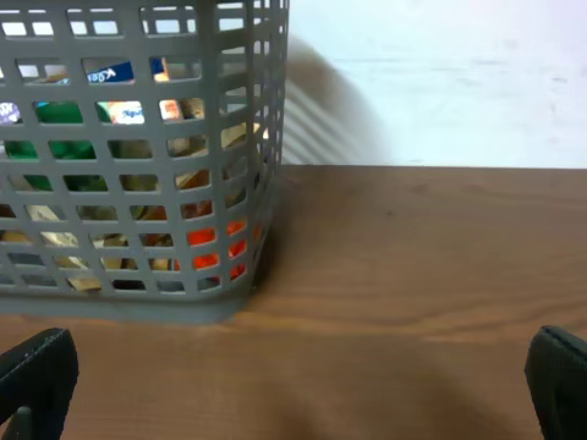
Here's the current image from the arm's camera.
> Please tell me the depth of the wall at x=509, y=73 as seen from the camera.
51.6 cm
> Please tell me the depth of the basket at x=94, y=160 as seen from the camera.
23.9 cm
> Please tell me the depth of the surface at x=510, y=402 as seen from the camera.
26.2 cm
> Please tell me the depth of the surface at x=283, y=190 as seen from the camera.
55.2 cm
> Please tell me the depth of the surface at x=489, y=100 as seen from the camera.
53.8 cm
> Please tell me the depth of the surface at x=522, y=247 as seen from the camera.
41.3 cm
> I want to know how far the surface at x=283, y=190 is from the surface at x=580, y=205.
38.2 cm
